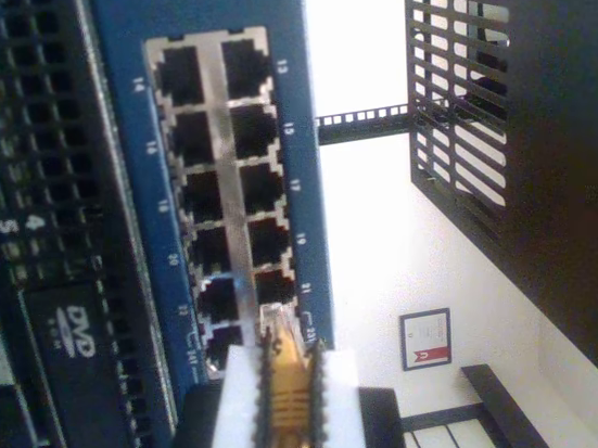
- What depth does the camera see the spot at <378, 152> at?
- 410.2 centimetres
- Measure the spot at <167, 132> to the spot at <148, 196>, straight line.
- 1.6 centimetres
- Checking: how far is the spot at <415, 246> from my camera right now?
- 440.4 centimetres
